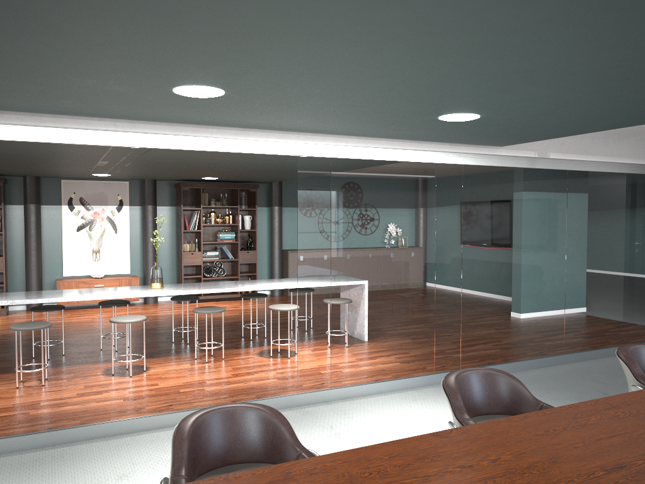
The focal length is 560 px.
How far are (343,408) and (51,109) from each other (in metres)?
2.80

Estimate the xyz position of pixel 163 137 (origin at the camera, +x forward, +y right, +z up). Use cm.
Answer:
(369, -105, 69)

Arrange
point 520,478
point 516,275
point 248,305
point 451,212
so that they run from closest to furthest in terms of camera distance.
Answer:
point 520,478 → point 451,212 → point 516,275 → point 248,305

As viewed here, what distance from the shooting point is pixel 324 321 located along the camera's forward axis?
14.1 feet

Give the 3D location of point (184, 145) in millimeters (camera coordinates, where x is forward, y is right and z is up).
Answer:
(3756, -925, 646)

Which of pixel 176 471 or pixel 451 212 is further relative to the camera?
pixel 451 212

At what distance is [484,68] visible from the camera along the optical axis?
7.49 feet

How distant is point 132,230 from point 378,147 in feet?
19.9

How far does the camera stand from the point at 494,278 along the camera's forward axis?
5.01 meters

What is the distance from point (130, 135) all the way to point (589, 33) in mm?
2756

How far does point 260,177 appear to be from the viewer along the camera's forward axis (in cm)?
859

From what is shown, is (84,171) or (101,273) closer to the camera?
(84,171)

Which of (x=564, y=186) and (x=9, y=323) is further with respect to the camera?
(x=9, y=323)

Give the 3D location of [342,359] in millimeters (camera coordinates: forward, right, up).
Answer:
(4371, 155, -919)

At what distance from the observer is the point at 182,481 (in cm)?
164

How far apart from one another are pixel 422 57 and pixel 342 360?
278 centimetres

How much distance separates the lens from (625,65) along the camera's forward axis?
224cm

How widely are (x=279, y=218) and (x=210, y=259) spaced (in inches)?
58.3

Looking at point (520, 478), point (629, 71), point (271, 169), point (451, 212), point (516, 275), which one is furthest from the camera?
point (271, 169)

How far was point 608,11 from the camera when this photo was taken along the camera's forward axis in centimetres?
165

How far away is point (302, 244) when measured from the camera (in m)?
4.19

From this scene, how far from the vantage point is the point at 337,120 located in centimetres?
352

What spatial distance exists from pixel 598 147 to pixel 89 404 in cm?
506
